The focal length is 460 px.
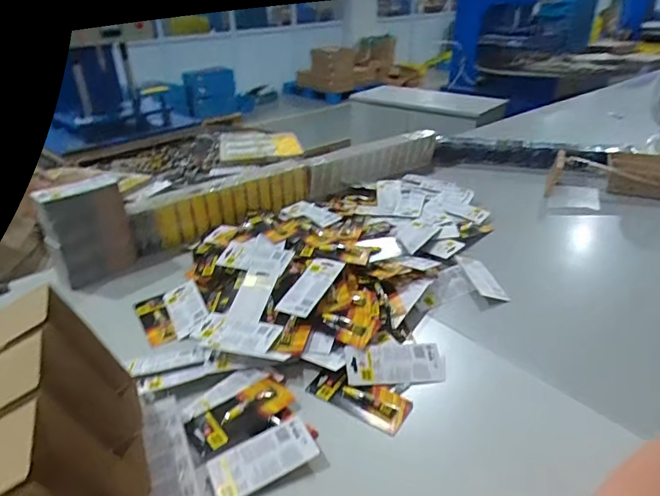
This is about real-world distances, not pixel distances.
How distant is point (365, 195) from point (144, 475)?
0.966 metres

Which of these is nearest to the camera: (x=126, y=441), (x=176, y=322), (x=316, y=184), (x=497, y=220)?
(x=126, y=441)

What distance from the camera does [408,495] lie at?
600 millimetres

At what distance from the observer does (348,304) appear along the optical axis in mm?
841

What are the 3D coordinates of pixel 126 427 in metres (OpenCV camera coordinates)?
(-0.247, 0.217, 0.542)

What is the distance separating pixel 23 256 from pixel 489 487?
115.5cm

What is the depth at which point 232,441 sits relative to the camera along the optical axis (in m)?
0.626

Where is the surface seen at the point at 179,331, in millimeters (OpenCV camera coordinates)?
(-276, 154, 830)

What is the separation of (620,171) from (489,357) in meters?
0.888

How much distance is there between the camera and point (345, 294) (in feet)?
2.814

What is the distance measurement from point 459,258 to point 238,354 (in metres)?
0.529

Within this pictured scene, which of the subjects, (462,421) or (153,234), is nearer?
(462,421)

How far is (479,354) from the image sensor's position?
75.9 cm

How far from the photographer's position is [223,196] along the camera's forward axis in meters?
1.145

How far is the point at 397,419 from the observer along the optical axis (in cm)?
66.5

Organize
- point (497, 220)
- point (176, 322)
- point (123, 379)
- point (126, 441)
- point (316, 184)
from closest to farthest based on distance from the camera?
point (126, 441)
point (123, 379)
point (176, 322)
point (497, 220)
point (316, 184)

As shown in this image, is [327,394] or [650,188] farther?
[650,188]

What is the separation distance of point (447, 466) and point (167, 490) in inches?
14.04

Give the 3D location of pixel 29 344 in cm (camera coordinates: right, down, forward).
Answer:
(-30.9, 9.9, 45.9)

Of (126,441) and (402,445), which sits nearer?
(126,441)

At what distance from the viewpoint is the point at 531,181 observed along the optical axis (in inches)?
59.68

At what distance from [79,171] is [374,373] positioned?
3.673 feet

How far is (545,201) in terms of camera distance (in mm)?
1269
